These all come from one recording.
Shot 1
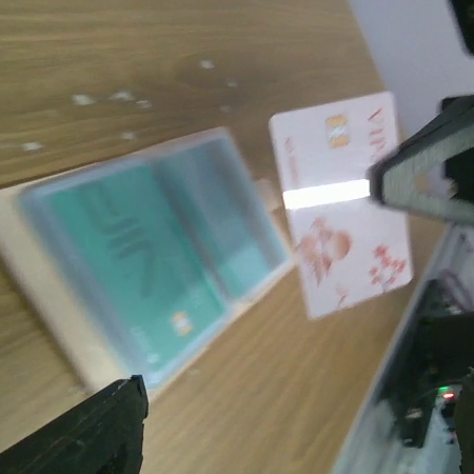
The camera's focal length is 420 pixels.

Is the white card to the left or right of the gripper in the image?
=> right
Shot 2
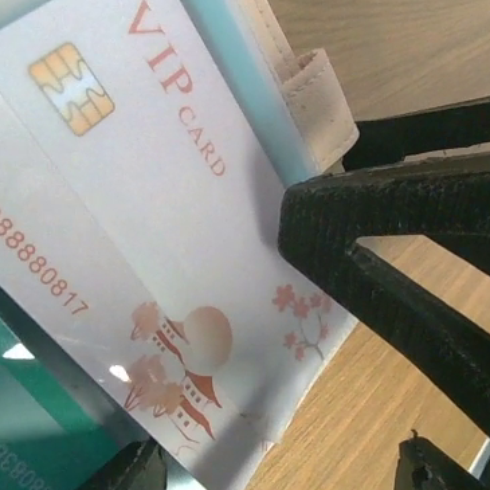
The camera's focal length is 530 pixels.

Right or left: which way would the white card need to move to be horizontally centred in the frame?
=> right
